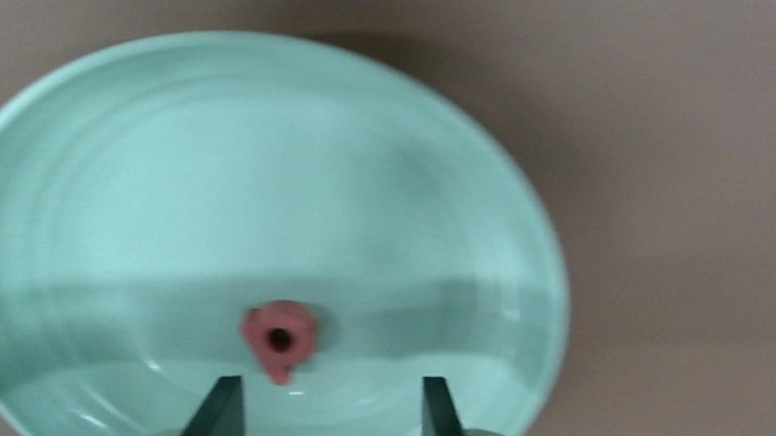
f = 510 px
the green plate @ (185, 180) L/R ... left
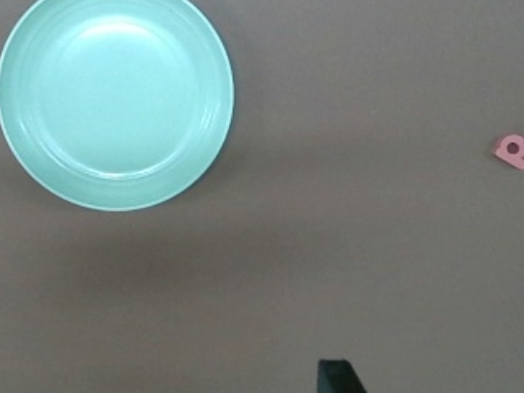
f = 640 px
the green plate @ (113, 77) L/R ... left
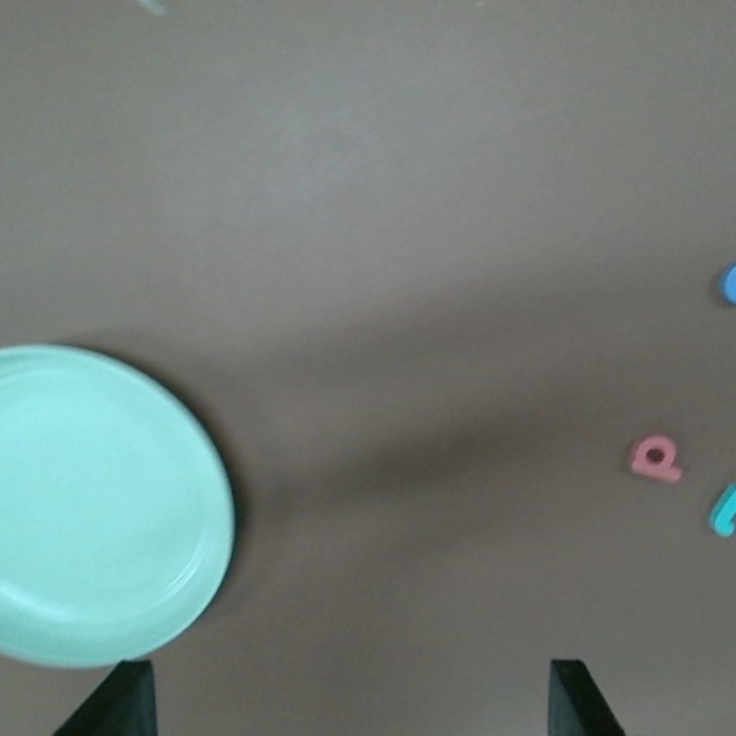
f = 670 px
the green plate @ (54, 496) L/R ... left
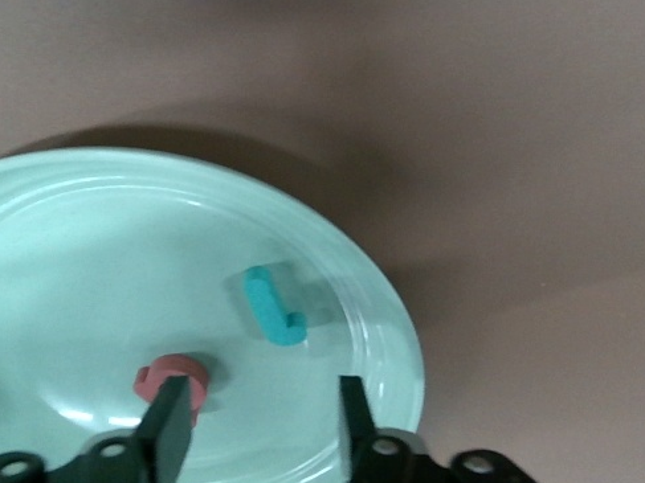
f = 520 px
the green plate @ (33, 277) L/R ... left
